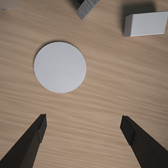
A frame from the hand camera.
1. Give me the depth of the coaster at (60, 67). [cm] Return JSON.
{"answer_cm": 20.1}
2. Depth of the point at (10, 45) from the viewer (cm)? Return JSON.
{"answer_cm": 17.8}
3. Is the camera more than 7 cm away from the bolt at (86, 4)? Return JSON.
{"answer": true}
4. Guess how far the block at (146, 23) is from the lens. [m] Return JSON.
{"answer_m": 0.170}
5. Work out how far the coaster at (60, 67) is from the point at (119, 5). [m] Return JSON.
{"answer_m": 0.142}
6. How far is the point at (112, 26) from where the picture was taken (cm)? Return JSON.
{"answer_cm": 18.8}
